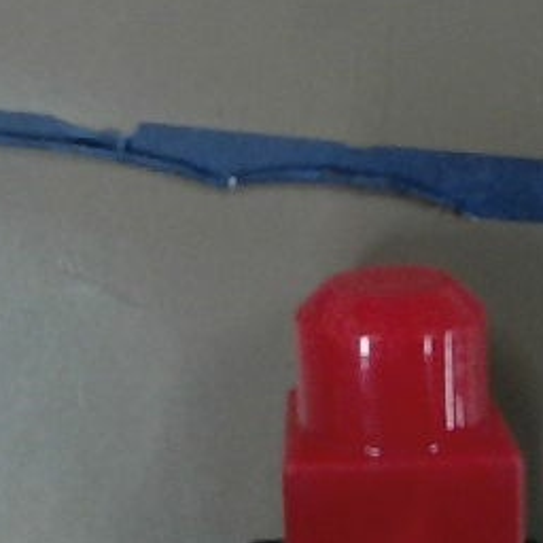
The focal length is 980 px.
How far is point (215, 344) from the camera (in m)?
0.157
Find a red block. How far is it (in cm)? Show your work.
Position in the image: (404, 467)
Opposite edges: (285, 499), (520, 499)
Span in pixels = 520 − 285 = 235 px
Real span ≈ 3.0 cm
Depth = focal length × real span ÷ span in pixels = 980 × 3.0 ÷ 235 = 12.5 cm
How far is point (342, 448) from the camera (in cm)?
12.9
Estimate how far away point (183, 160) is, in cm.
15.2
